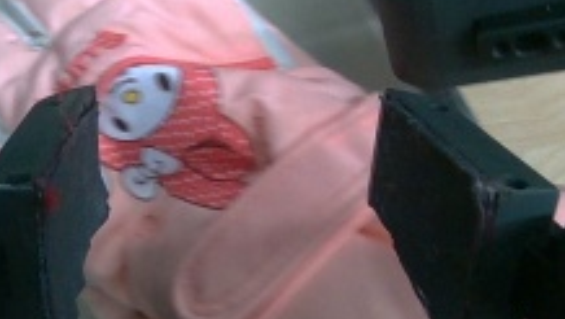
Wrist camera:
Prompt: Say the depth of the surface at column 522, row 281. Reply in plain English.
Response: It's roughly 7.1 centimetres from the lens.

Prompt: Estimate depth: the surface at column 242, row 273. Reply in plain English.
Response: About 11.0 centimetres from the camera.

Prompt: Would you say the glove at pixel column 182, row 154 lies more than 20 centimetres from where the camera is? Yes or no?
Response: No.

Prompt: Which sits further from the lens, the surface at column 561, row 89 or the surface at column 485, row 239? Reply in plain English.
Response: The surface at column 561, row 89.

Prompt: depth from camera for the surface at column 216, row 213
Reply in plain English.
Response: Roughly 11.9 centimetres.

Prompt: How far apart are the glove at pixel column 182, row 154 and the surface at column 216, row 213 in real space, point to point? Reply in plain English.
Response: Somewhere around 1.6 centimetres.

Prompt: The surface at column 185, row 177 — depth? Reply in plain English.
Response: Approximately 12.5 centimetres.

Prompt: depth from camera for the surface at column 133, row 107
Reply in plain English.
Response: It's roughly 12.5 centimetres from the lens.

